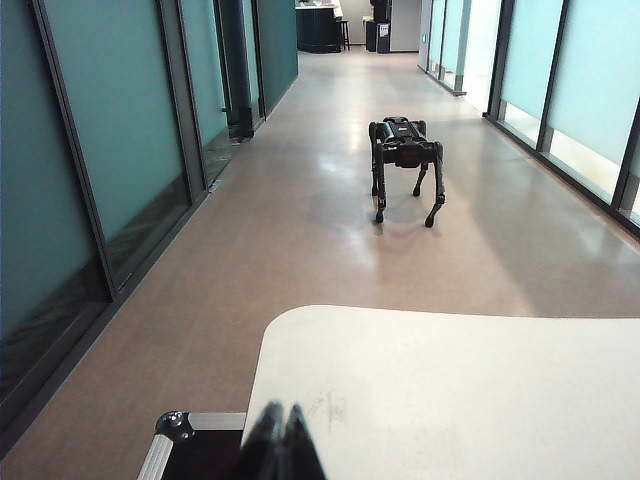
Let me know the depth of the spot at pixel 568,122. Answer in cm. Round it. 264 centimeters
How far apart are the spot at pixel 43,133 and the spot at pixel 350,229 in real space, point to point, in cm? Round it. 131 centimeters
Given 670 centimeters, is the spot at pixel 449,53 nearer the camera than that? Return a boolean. true
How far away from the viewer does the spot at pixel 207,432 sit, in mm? 592 millimeters
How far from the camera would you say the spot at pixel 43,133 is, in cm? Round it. 124 centimeters
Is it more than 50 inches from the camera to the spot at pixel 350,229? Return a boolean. true
